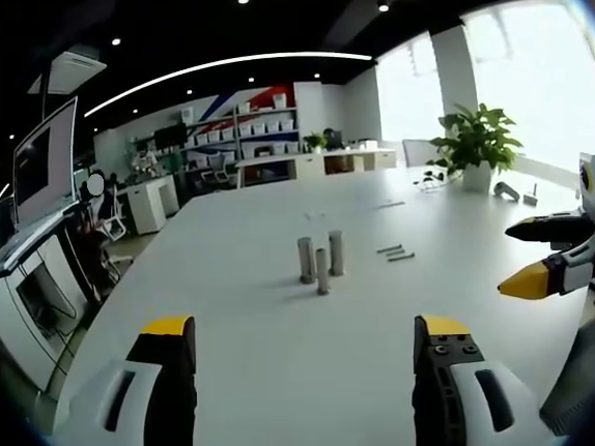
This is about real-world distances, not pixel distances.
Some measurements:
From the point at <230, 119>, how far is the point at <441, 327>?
5684 mm
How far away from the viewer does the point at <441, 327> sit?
80 mm
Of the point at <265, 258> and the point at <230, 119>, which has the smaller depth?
the point at <265, 258>
